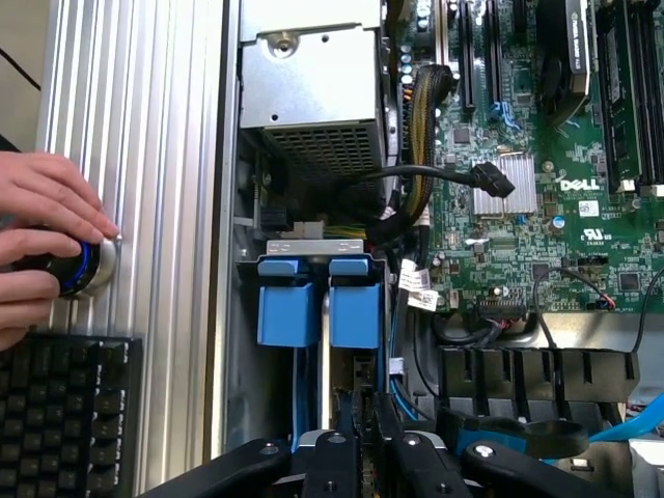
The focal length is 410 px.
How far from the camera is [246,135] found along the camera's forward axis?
19.4 cm

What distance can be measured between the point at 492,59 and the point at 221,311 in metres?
0.284

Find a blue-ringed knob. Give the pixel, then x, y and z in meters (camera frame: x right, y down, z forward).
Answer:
(82, 265), at (-0.214, 0.010, 0.348)

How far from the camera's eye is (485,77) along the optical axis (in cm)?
31.9

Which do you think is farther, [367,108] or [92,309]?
[92,309]

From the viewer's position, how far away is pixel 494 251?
303 millimetres

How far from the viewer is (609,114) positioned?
29.6 centimetres

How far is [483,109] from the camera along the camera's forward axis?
31.8 centimetres

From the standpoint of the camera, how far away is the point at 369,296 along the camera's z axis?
177mm

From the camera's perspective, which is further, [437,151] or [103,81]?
[103,81]

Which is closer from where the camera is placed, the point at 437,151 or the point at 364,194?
the point at 364,194

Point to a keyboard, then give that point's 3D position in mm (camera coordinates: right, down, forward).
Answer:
[62,416], at (-216, 131, 324)

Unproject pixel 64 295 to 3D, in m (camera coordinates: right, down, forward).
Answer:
(-0.232, 0.036, 0.351)

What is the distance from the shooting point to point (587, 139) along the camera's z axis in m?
0.303

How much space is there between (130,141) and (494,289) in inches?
13.96

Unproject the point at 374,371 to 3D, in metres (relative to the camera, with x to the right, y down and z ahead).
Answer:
(0.019, 0.051, 0.178)

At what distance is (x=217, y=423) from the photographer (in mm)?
167

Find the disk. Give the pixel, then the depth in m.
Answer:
(354, 315), 0.177 m

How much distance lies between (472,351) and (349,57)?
167mm

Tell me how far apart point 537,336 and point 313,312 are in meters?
0.203
